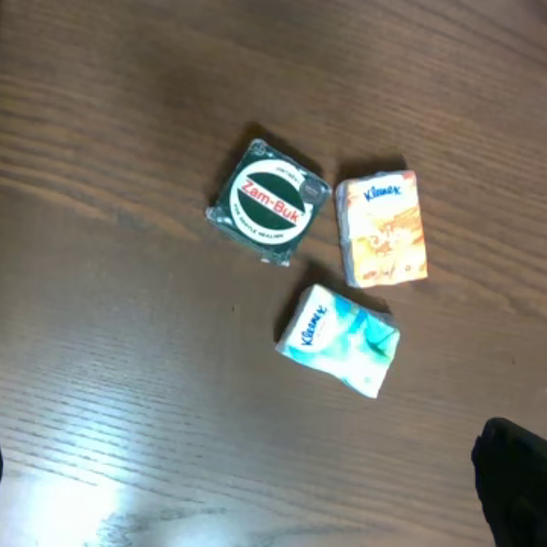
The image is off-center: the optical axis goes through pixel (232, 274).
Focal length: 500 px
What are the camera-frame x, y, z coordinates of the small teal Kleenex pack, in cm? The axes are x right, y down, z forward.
(6.9, 4.2, 32.2)
